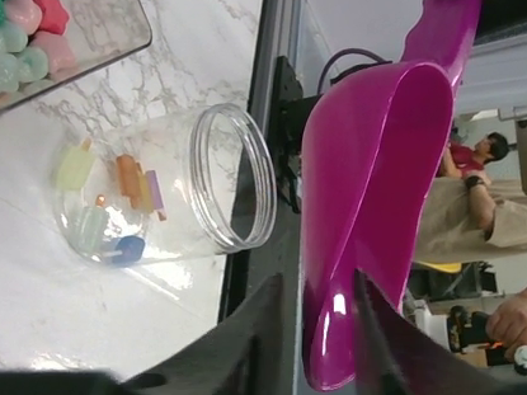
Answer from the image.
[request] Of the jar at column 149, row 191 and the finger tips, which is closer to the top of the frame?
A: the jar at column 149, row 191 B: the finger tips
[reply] A
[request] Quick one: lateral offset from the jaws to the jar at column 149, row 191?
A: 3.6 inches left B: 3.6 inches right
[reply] A
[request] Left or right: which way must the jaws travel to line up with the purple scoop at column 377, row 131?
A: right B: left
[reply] A
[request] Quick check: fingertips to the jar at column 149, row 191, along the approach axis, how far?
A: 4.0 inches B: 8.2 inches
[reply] A
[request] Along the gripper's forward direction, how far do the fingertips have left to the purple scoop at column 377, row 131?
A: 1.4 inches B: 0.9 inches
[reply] A
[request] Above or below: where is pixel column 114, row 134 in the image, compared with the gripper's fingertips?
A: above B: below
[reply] A
